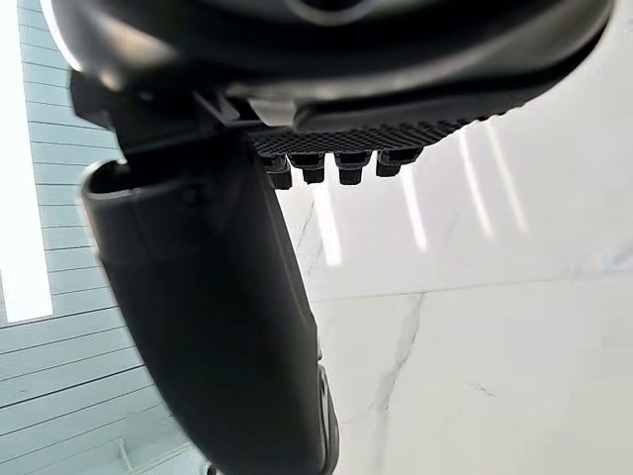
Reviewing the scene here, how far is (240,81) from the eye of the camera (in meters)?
0.048

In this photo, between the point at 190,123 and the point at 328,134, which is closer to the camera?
the point at 190,123

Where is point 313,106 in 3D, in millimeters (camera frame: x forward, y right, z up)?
(52, -2, 24)

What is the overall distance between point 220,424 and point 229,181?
0.140ft

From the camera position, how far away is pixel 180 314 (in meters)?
0.047

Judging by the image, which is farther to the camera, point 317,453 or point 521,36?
point 317,453

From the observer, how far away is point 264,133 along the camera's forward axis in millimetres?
62

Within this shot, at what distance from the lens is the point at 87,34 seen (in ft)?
0.141

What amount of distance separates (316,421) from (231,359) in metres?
0.027

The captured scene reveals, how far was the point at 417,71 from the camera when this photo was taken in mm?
47

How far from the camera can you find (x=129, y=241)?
1.72 inches

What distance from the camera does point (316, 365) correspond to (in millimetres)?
64

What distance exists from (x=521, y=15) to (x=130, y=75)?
5.8 cm

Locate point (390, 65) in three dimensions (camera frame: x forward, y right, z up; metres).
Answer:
(0.046, 0.010, 0.027)

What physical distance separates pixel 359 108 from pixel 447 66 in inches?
0.58

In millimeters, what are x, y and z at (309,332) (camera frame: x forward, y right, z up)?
(61, -3, -19)

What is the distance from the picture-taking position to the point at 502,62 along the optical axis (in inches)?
1.79

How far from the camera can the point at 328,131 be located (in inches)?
2.36

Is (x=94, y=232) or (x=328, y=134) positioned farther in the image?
(x=328, y=134)
